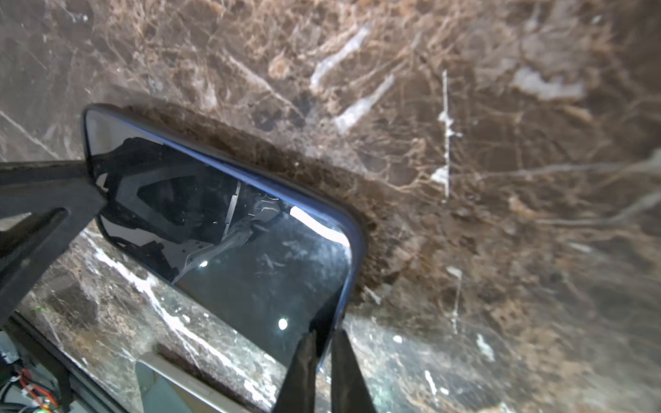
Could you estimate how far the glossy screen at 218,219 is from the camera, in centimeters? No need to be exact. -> 10 centimeters
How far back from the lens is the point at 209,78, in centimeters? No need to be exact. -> 10 centimeters
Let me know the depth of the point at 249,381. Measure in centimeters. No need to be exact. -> 15 centimeters
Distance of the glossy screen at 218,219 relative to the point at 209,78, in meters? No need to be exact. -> 0.05 meters
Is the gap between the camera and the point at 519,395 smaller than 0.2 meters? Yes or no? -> yes
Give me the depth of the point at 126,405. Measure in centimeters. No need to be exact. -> 23 centimeters
